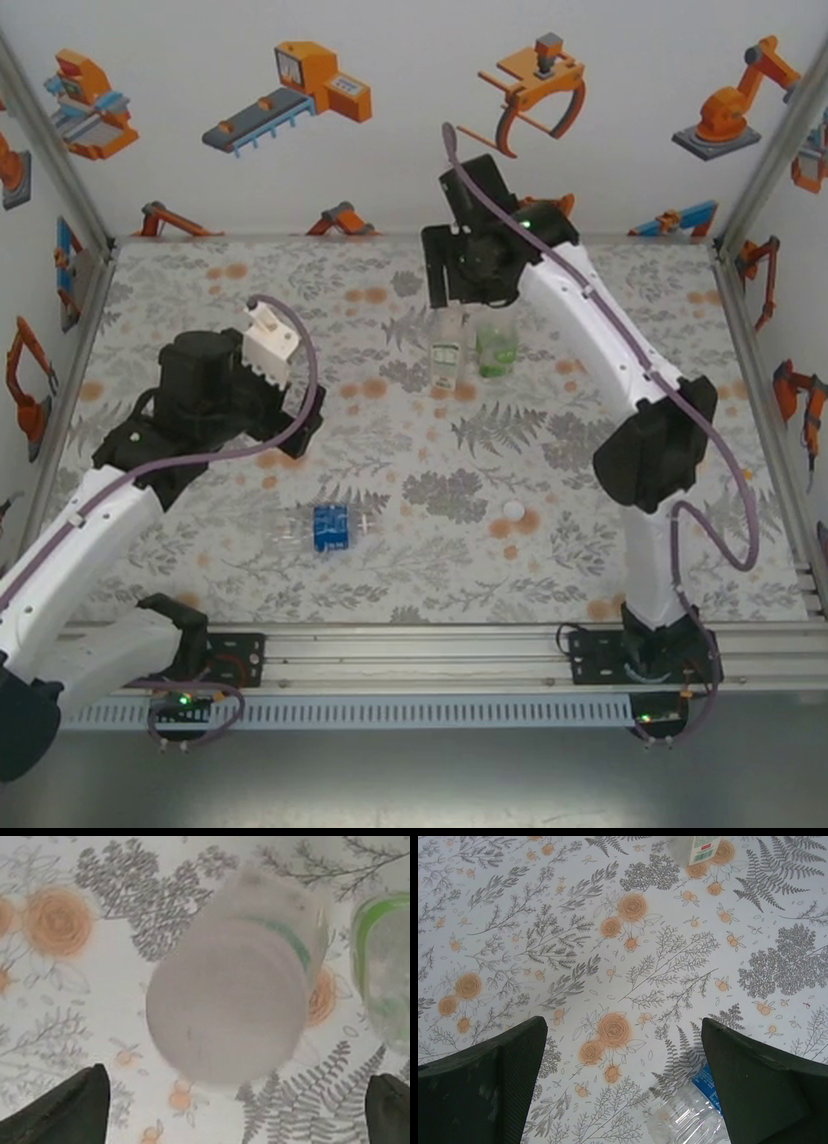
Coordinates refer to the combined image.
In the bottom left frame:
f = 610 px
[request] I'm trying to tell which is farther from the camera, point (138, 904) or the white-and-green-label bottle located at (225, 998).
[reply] point (138, 904)
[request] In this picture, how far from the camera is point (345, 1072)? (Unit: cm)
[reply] approximately 35.4 cm
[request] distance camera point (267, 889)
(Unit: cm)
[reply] approximately 33.9 cm
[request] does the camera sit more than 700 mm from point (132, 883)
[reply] no
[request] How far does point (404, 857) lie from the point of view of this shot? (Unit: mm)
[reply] approximately 324 mm
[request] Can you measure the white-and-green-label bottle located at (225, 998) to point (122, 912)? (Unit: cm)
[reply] approximately 21.9 cm
